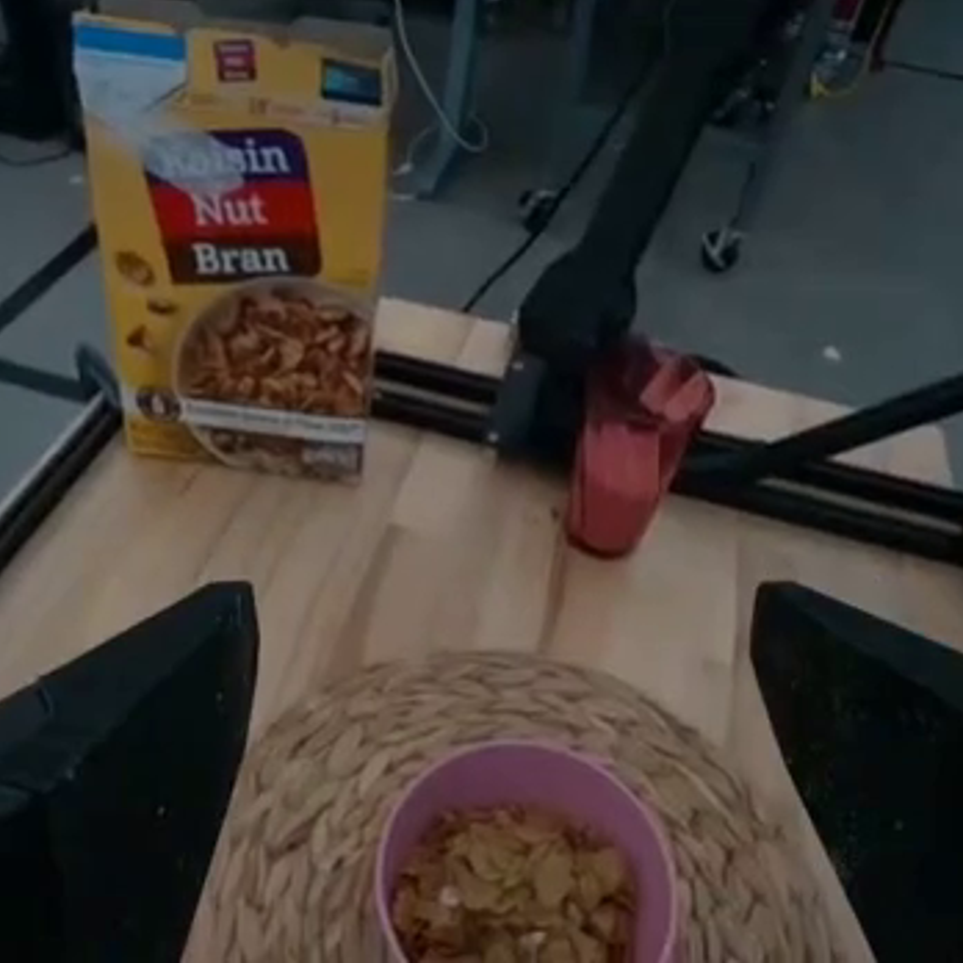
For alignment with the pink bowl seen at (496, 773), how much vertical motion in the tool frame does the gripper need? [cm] 27.6 down
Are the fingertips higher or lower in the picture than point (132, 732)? higher
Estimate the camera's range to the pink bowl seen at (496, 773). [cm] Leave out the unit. 50.4
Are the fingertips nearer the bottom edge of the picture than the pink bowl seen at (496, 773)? no
